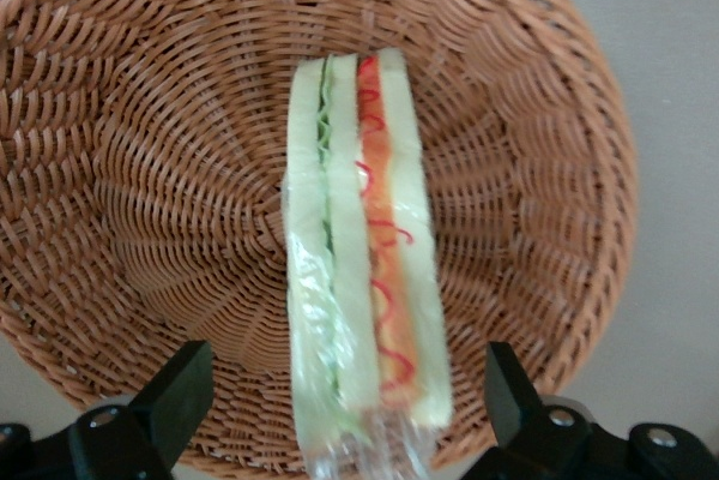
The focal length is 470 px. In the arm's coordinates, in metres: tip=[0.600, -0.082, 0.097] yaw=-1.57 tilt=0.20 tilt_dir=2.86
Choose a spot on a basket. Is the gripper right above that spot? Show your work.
Basket: at (155, 144)
Going straight down, the gripper lands at: (352, 348)
Offset right in the picture ~ -0.105 m
Offset up in the picture ~ 0.052 m
Picture right, in the arm's axes = (cos(yaw), sin(yaw)) = (cos(-1.57), sin(-1.57)) = (0.001, -1.000)
Picture up, in the arm's axes = (-sin(yaw), cos(yaw)) = (1.000, 0.001)
Move = offset right * picture right + offset up * picture up = -0.105 * (0.001, -1.000) + 0.052 * (1.000, 0.001) = (0.052, 0.105) m
Goal = tip + move = (0.600, -0.082) + (0.052, 0.105) = (0.652, 0.023) m
Distance to move = sqrt(0.052**2 + 0.105**2) = 0.117 m
Lined up (within 0.02 m)? 0.117 >= 0.02, so no
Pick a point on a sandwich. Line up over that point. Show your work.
Sandwich: at (367, 253)
Going straight down, the gripper lands at: (352, 348)
Offset right in the picture ~ 0.005 m
Offset up in the picture ~ 0.034 m
Picture right, in the arm's axes = (cos(yaw), sin(yaw)) = (cos(-1.57), sin(-1.57)) = (0.001, -1.000)
Picture up, in the arm's axes = (-sin(yaw), cos(yaw)) = (1.000, 0.001)
Move = offset right * picture right + offset up * picture up = 0.005 * (0.001, -1.000) + 0.034 * (1.000, 0.001) = (0.034, -0.005) m
Goal = tip + move = (0.600, -0.082) + (0.034, -0.005) = (0.634, -0.087) m
Distance to move = sqrt(0.034**2 + (-0.005)**2) = 0.034 m
Lined up before moving (within 0.02 m)? 0.034 >= 0.02, so no
